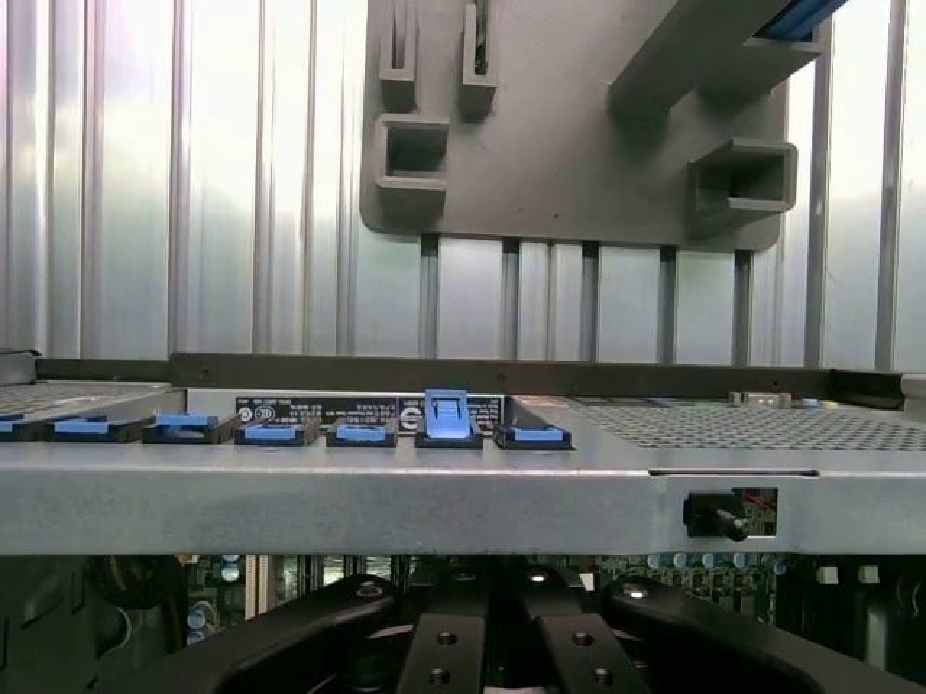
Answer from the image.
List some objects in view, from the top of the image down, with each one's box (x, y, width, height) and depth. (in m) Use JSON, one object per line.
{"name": "gray plastic tool holder", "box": [360, 0, 462, 250], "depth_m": 0.277}
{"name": "blue and black latch", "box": [415, 389, 68, 59], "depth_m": 0.141}
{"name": "metal server chassis", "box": [0, 408, 926, 147], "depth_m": 0.111}
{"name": "blue and black latch", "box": [142, 414, 98, 31], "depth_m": 0.128}
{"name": "blue and black latch", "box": [45, 416, 107, 26], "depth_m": 0.124}
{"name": "blue and black latch", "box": [326, 418, 72, 30], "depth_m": 0.131}
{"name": "blue and black latch", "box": [234, 418, 87, 29], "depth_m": 0.128}
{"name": "blue and black latch", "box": [493, 425, 79, 25], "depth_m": 0.132}
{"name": "black cable connector", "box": [683, 492, 66, 50], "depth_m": 0.112}
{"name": "green circuit board", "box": [535, 552, 254, 71], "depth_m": 0.270}
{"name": "green circuit board", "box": [185, 555, 61, 90], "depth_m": 0.252}

